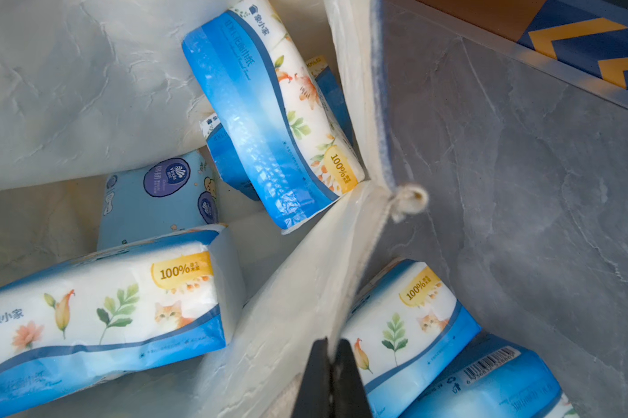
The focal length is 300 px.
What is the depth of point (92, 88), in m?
0.195
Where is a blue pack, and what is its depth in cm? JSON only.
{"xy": [159, 198], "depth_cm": 29.4}
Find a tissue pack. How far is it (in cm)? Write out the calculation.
Position in the image: (135, 307)
Opposite edges: (79, 258), (117, 376)
Apparent size = √((117 − 79)² + (376 − 258)²) = 124 px
Real size ≈ 7.1 cm
Depth = focal length × real size / apparent size = 300 × 7.1 / 124 = 17.2 cm
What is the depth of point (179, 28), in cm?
19.0
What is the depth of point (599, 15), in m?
0.317
